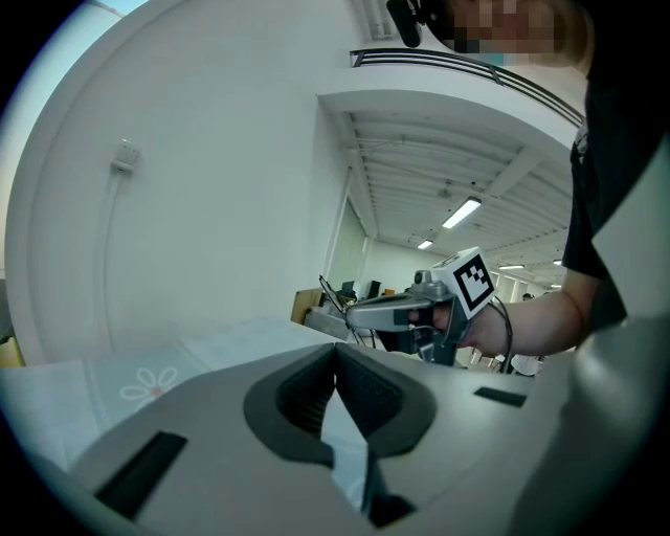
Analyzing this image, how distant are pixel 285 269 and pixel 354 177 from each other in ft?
5.766

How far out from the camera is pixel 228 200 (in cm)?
62.7

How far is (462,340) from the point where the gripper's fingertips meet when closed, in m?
0.149

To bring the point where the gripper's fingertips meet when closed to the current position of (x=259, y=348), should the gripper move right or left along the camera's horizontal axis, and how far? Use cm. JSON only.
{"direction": "left", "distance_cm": 24.6}

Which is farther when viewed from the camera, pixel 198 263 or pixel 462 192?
pixel 462 192

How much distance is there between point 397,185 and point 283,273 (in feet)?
7.446

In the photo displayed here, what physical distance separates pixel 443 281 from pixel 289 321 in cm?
67.5

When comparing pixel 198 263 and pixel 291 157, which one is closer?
pixel 198 263

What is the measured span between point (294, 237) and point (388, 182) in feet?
6.435

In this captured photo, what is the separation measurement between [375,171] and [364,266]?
9.733 feet

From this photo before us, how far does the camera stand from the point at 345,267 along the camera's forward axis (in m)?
3.383

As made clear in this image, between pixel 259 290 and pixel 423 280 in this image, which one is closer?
pixel 423 280

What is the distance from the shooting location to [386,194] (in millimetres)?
2653

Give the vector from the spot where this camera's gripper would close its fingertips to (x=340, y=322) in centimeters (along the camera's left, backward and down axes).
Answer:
(-5.2, -141.5, 51.1)

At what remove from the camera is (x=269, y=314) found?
1.124 metres

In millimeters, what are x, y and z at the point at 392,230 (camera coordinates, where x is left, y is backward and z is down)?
(-1612, -4252, -1007)

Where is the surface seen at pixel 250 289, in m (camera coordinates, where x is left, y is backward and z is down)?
(0.515, -0.899, 0.141)

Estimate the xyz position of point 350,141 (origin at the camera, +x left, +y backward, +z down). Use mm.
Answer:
(-167, -1449, -1351)

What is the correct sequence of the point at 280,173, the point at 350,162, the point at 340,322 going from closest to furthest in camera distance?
1. the point at 280,173
2. the point at 340,322
3. the point at 350,162

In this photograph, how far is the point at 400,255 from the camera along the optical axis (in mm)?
4540

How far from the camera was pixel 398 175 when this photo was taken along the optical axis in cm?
205.5

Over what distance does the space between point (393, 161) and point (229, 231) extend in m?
2.120

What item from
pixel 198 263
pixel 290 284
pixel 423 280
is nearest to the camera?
pixel 423 280

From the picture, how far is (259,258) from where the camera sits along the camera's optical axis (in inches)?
36.06

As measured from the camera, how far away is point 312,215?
1.381 meters

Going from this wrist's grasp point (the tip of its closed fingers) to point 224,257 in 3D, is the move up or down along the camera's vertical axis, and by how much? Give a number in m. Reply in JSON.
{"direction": "up", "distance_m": 0.100}

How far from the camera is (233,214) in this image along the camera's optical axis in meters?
0.677
